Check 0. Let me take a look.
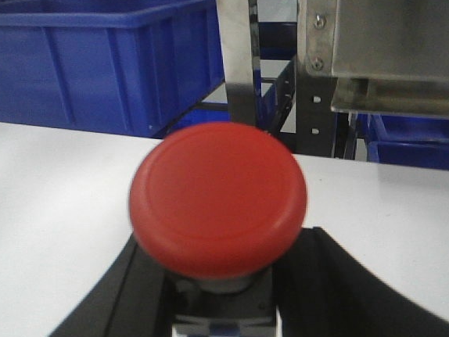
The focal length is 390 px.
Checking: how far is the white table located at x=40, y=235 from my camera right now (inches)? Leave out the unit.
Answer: 14.2
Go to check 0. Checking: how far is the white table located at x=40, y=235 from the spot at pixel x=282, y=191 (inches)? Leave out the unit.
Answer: 13.4
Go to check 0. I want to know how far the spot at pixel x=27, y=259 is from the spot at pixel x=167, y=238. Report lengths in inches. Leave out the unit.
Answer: 12.5
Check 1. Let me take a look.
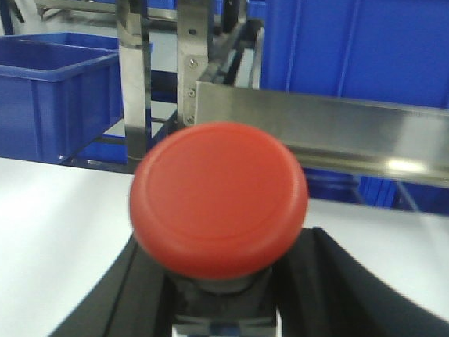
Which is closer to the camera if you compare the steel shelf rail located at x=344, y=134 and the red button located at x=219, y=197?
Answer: red button
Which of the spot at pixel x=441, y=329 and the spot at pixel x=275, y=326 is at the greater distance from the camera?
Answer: spot at pixel x=275, y=326
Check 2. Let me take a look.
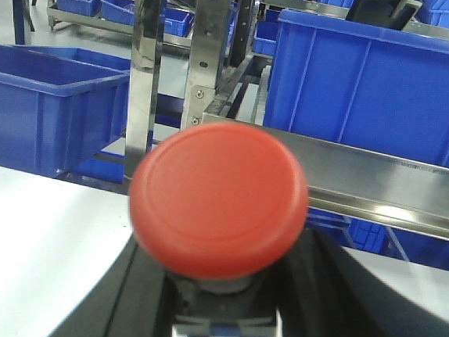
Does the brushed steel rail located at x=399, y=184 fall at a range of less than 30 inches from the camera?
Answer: Yes
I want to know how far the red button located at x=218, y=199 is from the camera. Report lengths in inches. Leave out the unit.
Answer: 3.0
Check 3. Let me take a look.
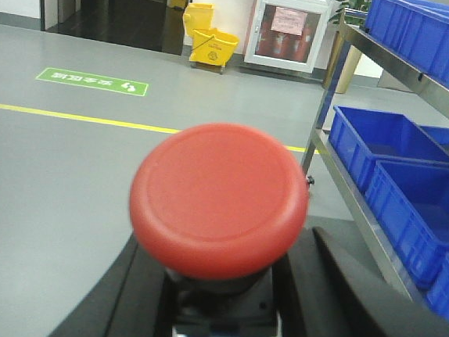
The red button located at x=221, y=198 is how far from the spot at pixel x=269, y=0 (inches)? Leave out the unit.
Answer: 144.9
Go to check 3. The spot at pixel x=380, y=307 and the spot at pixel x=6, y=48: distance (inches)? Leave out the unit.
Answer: 147.7
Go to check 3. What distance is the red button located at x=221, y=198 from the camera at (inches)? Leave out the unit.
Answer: 3.3
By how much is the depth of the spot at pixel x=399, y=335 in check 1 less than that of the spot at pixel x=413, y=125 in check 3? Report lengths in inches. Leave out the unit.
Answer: 64.4
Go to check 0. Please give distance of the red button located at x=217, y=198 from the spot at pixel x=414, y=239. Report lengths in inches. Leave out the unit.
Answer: 11.3
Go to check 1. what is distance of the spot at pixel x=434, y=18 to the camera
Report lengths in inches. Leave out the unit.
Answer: 17.3
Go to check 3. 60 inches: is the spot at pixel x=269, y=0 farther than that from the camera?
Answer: Yes
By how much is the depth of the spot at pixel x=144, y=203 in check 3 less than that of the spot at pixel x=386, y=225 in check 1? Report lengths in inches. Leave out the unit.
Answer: 19.0
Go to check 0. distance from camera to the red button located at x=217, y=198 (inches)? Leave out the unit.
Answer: 3.0
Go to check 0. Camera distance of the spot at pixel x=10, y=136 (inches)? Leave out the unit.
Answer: 19.6
